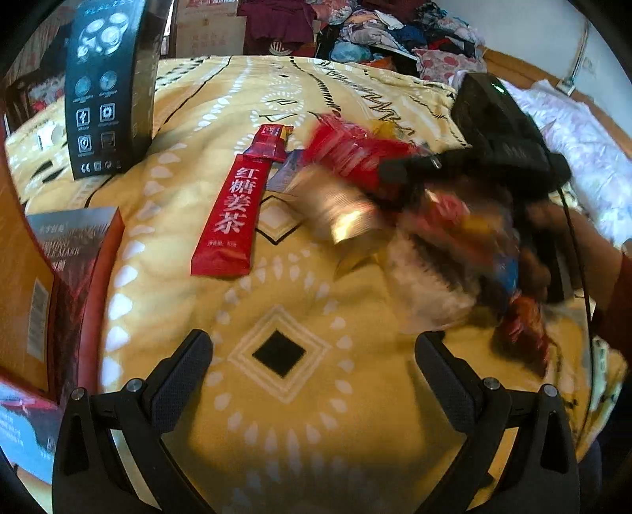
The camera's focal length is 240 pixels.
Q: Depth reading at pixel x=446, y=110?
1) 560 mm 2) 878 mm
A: 1)
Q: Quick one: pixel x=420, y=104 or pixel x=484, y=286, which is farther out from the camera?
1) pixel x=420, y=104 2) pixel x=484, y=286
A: 1)
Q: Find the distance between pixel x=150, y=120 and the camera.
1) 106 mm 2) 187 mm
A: 2)
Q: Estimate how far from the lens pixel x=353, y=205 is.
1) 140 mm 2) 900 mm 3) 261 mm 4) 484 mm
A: 1)
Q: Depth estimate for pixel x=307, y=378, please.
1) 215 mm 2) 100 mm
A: 2)
